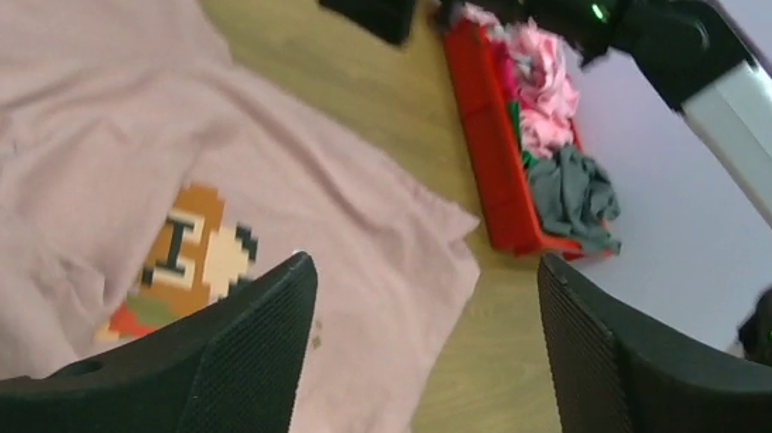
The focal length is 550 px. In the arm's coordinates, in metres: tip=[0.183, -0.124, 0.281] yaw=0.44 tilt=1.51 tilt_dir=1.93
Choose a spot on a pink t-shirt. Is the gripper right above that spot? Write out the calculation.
Pink t-shirt: pixel (158, 174)
Going straight down, the gripper lands at: (27, 416)
Error right in the image: about 0.020 m
Error up in the image: about 0.171 m
Image right, in the arm's axes = (cos(yaw), sin(yaw)) = (cos(0.44), sin(0.44)) = (0.905, 0.426)
Image up, in the arm's axes = (-sin(yaw), cos(yaw)) = (-0.426, 0.905)
Move = error right * image right + error up * image up = 0.020 * (0.905, 0.426) + 0.171 * (-0.426, 0.905) = (-0.055, 0.163) m
Target = tip + move = (0.183, -0.124) + (-0.055, 0.163) = (0.128, 0.039) m
Distance to move = sqrt((-0.055)^2 + 0.163^2) = 0.172 m
Lined up (within 0.02 m)? 0.172 >= 0.02, so no
